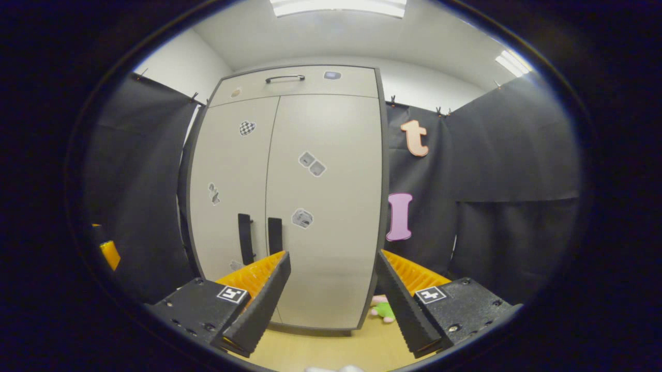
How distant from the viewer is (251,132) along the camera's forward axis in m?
0.357

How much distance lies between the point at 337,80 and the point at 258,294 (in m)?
0.520

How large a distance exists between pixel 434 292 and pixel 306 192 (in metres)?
0.316

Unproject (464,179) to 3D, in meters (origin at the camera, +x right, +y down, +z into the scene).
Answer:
(0.854, -0.077, 0.816)

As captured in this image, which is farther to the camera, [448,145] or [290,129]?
[448,145]

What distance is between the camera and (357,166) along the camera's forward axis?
0.356 m

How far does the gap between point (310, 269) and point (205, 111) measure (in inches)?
23.75

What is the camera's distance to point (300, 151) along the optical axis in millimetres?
357

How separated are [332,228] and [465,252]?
101.9cm

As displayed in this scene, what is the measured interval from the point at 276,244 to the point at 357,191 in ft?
0.725

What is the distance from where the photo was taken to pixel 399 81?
100.0 cm

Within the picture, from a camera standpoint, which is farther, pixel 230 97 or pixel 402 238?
pixel 402 238

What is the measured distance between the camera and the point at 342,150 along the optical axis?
358 millimetres

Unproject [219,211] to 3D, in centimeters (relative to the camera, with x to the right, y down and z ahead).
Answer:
(-28.5, 6.0, 34.6)

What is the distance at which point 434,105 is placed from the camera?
980mm

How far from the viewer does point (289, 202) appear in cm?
35.1

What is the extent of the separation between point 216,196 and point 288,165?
0.212 metres

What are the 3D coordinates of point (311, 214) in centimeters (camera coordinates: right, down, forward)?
(-4.5, 6.0, 35.0)

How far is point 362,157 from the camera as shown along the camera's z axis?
1.173 ft

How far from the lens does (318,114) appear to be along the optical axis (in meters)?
0.362

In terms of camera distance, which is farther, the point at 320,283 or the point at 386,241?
the point at 386,241
